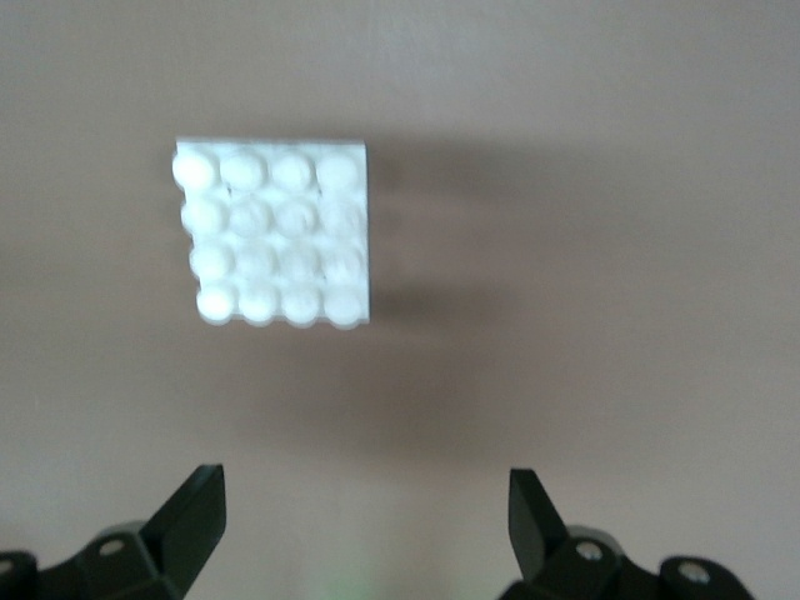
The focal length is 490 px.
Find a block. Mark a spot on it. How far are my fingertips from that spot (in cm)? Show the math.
Where the fingertips would meet: at (371, 478), depth ≈ 16.4 cm
Block: at (273, 213), depth ≈ 33.1 cm
Forward = object depth - fingertip depth = 33.1 - 16.4 = 16.7 cm
Right of the fingertips ≈ -7.8 cm
Down from the fingertips ≈ -12.1 cm
Distance = √(forward² + right² + down²) = √(16.7² + (-7.8)² + (-12.1)²) = 22.0 cm
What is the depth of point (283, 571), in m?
0.501
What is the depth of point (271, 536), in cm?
47.9
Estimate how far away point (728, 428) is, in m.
0.400
